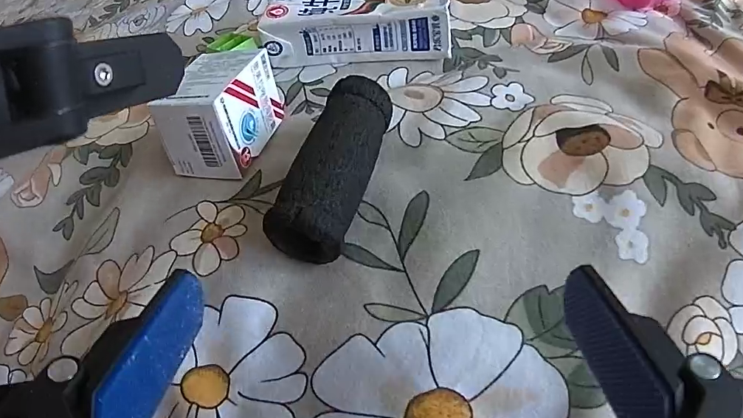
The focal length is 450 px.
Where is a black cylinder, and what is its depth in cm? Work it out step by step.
Pixel: (327, 168)
Endpoints: (296, 154), (368, 183)
Size in pixels = sqrt((368 - 296)^2 + (183 - 154)^2) = 78 px
True size ≈ 3.1 cm
Distance from the camera = focal length * true size / size in pixels = 450 * 3.1 / 78 = 17.9 cm
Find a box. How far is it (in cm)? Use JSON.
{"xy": [220, 125], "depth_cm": 19.3}
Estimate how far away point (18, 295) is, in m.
0.181
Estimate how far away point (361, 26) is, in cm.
26.9
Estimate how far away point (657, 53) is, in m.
0.239
